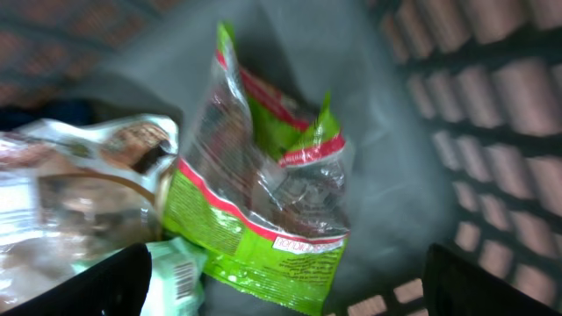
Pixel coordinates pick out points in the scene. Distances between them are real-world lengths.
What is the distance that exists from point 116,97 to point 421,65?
193 millimetres

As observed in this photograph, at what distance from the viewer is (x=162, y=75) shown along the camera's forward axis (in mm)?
196

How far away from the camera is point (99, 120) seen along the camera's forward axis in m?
0.197

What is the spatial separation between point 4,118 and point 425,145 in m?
0.257

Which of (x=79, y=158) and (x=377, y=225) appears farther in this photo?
(x=377, y=225)

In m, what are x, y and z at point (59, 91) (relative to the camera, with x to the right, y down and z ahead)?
(-0.144, -0.043, 0.182)

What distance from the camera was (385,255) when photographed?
0.209 meters

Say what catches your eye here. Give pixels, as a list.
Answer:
- green snack bag (263, 206)

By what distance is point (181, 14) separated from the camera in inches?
6.73

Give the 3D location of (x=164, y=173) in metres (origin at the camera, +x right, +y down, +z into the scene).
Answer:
(-0.080, 0.010, 0.193)

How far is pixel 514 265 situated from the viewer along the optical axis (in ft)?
0.453

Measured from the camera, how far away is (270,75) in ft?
0.620

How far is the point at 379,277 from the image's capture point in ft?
0.685

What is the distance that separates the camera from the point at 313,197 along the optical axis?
0.594ft

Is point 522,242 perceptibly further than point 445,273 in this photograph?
Yes

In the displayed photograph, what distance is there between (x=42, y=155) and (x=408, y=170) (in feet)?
0.750

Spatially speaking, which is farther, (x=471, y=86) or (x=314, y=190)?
(x=314, y=190)

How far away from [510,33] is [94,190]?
0.211 m
